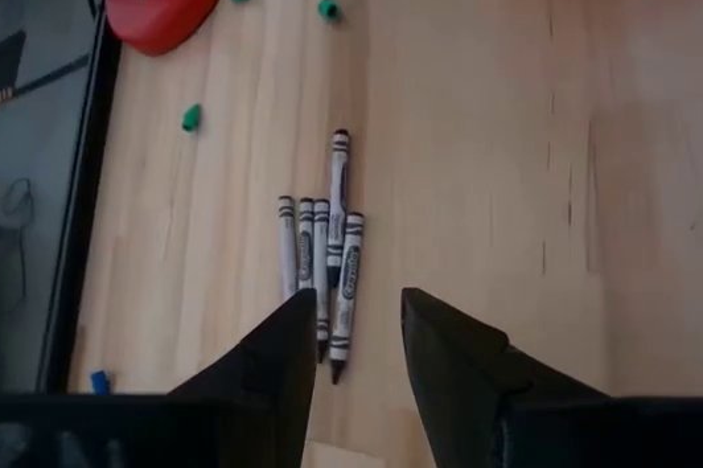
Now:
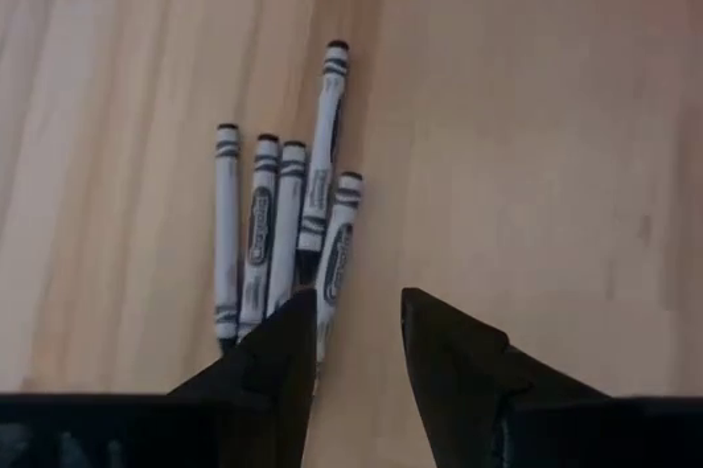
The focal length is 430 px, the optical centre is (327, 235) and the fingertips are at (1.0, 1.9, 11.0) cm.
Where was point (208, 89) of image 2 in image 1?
[274, 177]
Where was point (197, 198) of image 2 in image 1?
[273, 244]
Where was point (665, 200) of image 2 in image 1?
[582, 191]
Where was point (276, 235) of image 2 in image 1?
[314, 260]
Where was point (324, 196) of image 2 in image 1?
[339, 230]
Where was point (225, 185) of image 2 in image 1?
[284, 233]
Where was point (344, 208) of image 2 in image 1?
[351, 236]
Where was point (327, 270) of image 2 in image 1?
[343, 277]
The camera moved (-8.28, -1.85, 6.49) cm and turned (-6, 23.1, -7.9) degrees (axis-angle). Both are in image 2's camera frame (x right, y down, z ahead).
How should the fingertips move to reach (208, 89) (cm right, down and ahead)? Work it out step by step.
Match in image 1: (274, 177)
Lens distortion: small
Without the rotation = (274, 177) rotated by (6, -23.1, 7.9) degrees = (88, 97)
Shift in x = 88 - 208 = -120 px
Pixels from centre = 88 - 327 = -239 px
Depth = (focal length * move right - pixels from centre * move ahead) / shift = (430 * (-8.28) - (-239) * 6.49) / (-120) = (-3560.4 - (-1551.11)) / (-120) = -2009.29 / (-120) = 16.7 cm
Right of the camera = (x - centre x) * depth / focal length = (208 - 327) * 16.7 / 430 = -4.6 cm
Down from the camera = (y - centre y) * depth / focal length = (89 - 235) * 16.7 / 430 = -5.7 cm
From the fingertips = (right, down, depth) - fingertips = (-4.6, -5.7, 16.7) - (1.0, 1.9, 11.0) = (-5.6, -7.6, 5.7) cm
Between the fingers? no
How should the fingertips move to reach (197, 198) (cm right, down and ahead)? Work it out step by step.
Match in image 1: (273, 244)
Lens distortion: small
Without the rotation = (273, 244) rotated by (6, -23.1, 7.9) degrees = (78, 174)
Shift in x = 78 - 197 = -119 px
Pixels from centre = 78 - 327 = -249 px
Depth = (focal length * move right - pixels from centre * move ahead) / shift = (430 * (-8.28) - (-249) * 6.49) / (-119) = (-3560.4 - (-1616.01)) / (-119) = -1944.39 / (-119) = 16.3 cm
Right of the camera = (x - centre x) * depth / focal length = (197 - 327) * 16.3 / 430 = -4.9 cm
Down from the camera = (y - centre y) * depth / focal length = (198 - 235) * 16.3 / 430 = -1.4 cm
From the fingertips = (right, down, depth) - fingertips = (-4.9, -1.4, 16.3) - (1.0, 1.9, 11.0) = (-5.9, -3.3, 5.3) cm
Between the fingers? no
